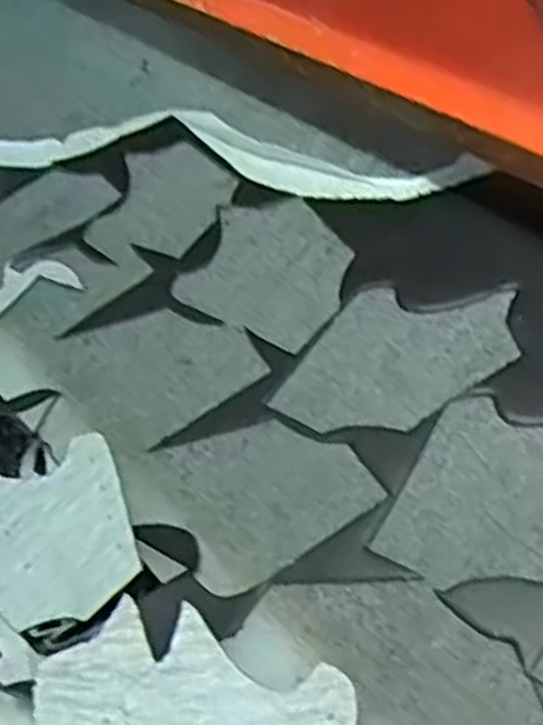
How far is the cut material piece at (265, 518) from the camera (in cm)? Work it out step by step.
Edges: (196, 577), (363, 464)
True span ≈ 10.3 cm
Span in pixels = √((363 - 196)² + (577 - 464)²) = 202 px
Focal length ≈ 910 px
Depth = focal length · true span / span in pixels = 910 · 10.3 / 202 = 46.4 cm
